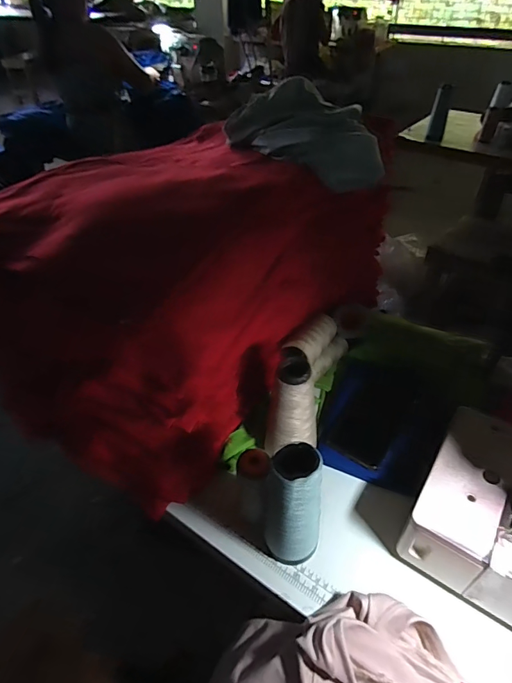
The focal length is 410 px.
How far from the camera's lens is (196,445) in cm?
51.5

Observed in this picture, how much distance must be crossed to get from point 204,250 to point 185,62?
2.093 metres

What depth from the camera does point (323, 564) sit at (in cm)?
49.2

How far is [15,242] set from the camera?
61.9 centimetres

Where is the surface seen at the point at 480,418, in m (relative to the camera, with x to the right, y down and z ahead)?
(0.281, 0.097, 0.512)

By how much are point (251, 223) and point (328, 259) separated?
8.08 inches

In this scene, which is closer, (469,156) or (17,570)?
(17,570)

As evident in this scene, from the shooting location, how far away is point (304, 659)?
401mm

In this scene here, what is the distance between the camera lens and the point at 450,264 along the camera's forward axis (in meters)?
1.473

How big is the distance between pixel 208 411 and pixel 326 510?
206mm

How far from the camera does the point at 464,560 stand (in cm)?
42.6

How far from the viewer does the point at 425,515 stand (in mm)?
428

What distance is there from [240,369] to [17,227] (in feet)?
1.267

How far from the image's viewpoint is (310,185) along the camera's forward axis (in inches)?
23.28

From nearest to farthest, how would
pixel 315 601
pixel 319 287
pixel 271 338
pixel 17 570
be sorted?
pixel 315 601, pixel 271 338, pixel 319 287, pixel 17 570

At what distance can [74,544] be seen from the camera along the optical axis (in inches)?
50.87

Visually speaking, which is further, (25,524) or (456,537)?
(25,524)

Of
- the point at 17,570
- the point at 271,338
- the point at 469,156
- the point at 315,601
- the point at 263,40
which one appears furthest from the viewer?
the point at 263,40

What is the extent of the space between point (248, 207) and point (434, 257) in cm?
120.0

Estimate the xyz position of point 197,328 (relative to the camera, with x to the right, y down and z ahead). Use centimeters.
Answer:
(-6.5, -1.5, 45.7)

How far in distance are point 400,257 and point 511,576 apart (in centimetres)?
172.7

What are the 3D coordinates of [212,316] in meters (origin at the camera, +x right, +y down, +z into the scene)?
(-0.050, -0.029, 0.480)
